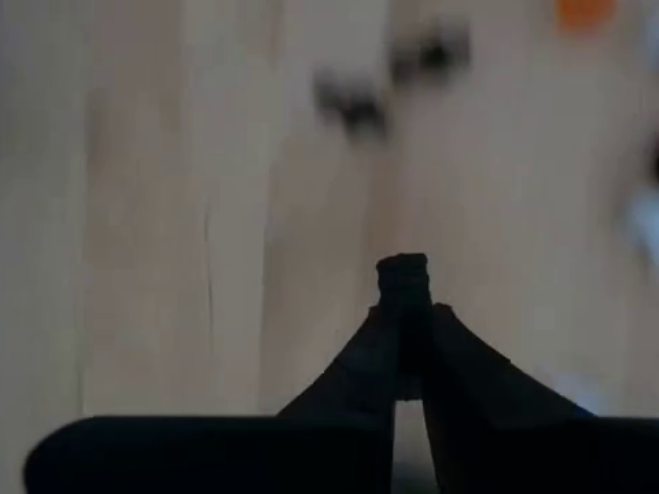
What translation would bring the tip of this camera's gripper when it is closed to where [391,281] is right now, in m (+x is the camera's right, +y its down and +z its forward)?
(-0.003, -0.010, 0.001)

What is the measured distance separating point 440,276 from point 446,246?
1.4 centimetres

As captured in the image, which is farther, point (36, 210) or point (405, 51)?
point (36, 210)

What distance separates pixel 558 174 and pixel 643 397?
0.107m

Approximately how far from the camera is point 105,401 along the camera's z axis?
232 mm

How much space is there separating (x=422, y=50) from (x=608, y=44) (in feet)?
0.251

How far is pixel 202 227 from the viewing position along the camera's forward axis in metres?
0.213

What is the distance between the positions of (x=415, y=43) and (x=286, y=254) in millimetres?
108

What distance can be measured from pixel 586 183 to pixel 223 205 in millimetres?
161

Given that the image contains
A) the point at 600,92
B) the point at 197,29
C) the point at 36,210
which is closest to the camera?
the point at 600,92

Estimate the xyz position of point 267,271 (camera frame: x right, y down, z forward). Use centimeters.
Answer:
(-2.9, 1.1, 21.0)

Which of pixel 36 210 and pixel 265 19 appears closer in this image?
pixel 265 19

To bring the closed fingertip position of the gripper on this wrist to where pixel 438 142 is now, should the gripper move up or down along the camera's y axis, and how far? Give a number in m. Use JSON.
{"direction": "up", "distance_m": 0.064}

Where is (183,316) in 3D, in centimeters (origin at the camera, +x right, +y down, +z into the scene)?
(-7.0, 3.3, 22.0)

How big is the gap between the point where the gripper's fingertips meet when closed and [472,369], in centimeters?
3.8

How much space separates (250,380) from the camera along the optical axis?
218mm

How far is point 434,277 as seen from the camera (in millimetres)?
198

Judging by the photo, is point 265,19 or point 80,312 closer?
point 265,19

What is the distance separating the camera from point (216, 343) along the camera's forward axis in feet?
0.718

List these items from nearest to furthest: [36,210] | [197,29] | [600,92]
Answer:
[600,92], [197,29], [36,210]

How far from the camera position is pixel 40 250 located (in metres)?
0.228

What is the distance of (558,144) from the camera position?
18.3cm

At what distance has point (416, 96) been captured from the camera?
0.624 ft

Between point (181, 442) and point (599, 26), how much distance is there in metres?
0.213

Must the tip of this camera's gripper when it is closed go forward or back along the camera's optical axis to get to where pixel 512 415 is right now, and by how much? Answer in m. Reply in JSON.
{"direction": "back", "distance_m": 0.052}

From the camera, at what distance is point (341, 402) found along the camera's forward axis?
0.062 metres

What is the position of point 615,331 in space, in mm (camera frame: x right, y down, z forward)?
(126, 37, 188)
